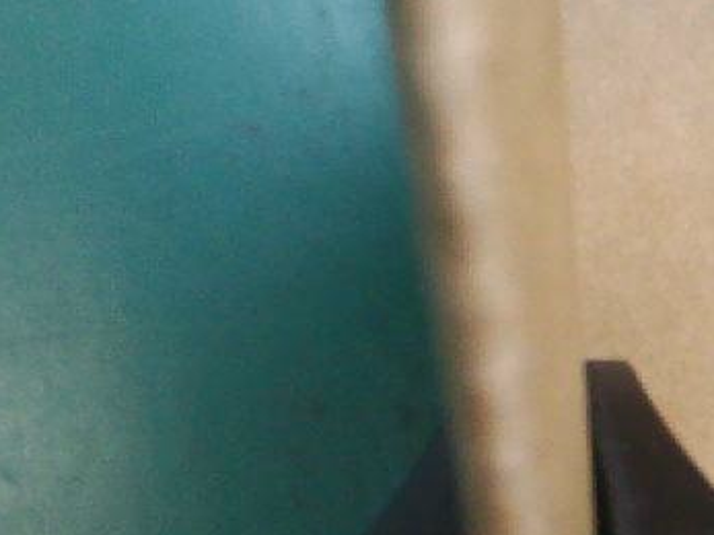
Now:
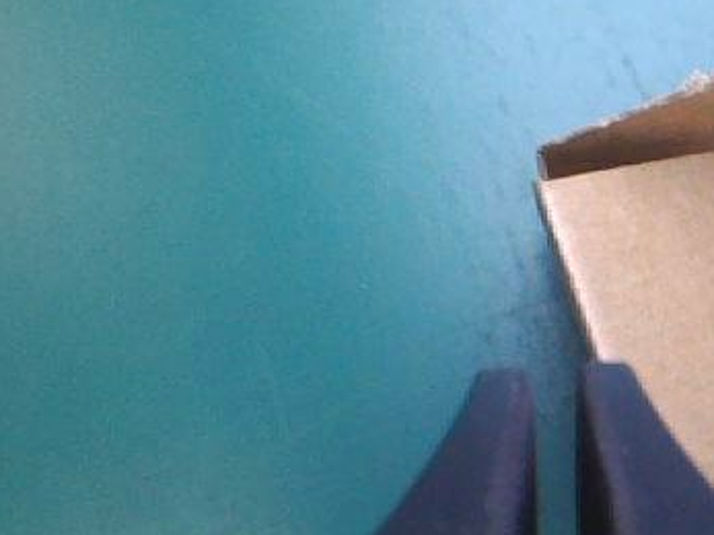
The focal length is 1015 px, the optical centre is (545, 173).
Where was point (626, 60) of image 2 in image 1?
out of view
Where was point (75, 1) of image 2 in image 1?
out of view
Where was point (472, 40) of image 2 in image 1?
out of view
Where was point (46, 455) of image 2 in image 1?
out of view
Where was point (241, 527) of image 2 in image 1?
out of view
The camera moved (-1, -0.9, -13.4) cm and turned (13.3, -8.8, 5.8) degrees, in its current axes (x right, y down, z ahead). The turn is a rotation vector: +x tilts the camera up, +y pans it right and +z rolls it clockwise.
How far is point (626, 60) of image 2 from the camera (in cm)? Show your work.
Same point in image 1: out of view, so can't triangulate
Depth: about 35.6 cm
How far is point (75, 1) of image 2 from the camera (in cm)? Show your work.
Same point in image 1: out of view, so can't triangulate
Depth: about 36.9 cm
